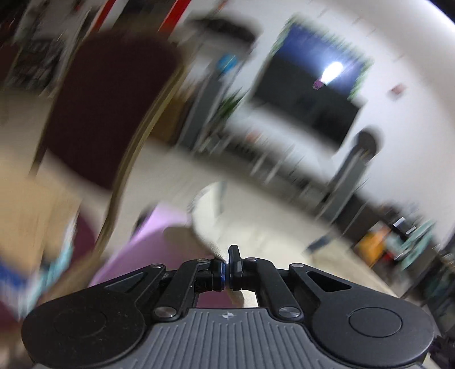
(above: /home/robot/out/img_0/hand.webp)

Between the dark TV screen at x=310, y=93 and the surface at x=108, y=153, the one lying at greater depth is the dark TV screen at x=310, y=93.
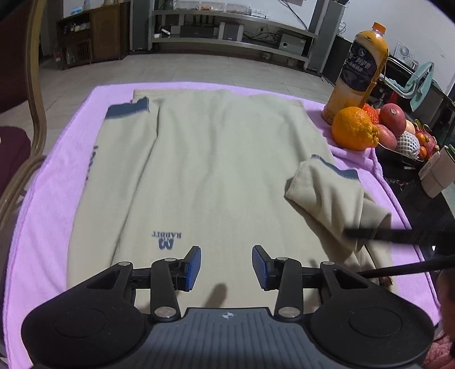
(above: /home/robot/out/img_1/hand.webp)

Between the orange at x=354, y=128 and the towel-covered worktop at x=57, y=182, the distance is 0.52 m.
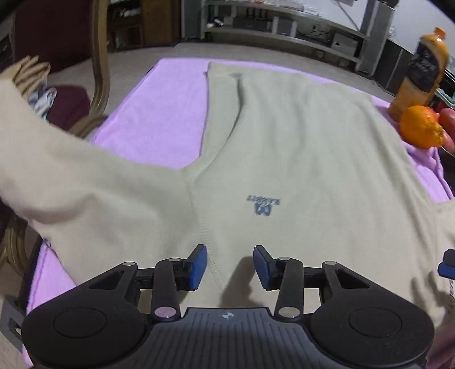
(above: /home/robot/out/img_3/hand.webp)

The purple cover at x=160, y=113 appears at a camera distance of 0.29 m.
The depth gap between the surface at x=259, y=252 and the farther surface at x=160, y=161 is 0.10 m.
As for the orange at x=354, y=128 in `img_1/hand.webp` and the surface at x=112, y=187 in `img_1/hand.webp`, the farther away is the orange at x=354, y=128 in `img_1/hand.webp`.
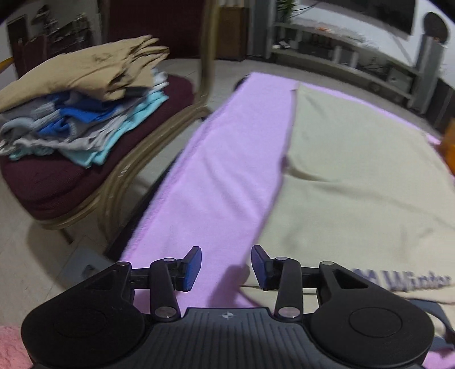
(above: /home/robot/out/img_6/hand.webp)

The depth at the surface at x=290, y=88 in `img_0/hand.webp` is 2.12 m.
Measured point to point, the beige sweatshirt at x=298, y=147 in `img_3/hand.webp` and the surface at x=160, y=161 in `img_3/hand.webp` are 0.17 m apart.
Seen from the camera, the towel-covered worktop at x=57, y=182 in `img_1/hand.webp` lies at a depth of 0.24 m.
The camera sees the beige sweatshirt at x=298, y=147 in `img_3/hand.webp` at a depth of 0.26 m.
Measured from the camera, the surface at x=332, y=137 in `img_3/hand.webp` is 0.28 m away.
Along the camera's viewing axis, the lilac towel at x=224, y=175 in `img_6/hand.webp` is 0.25 m out.
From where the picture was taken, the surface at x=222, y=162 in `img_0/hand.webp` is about 2.35 m away.
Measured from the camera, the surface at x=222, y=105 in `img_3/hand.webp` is 0.30 m away.
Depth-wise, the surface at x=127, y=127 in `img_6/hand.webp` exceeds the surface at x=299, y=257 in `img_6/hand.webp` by 0.05 m.
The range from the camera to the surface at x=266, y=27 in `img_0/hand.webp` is 1.87 m.
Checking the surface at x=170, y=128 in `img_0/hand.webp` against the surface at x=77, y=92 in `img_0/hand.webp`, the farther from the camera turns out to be the surface at x=170, y=128 in `img_0/hand.webp`.
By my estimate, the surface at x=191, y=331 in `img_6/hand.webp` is 0.05 m from the camera.
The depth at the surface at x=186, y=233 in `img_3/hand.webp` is 0.18 m.
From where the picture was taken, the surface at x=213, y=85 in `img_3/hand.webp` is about 0.34 m away.
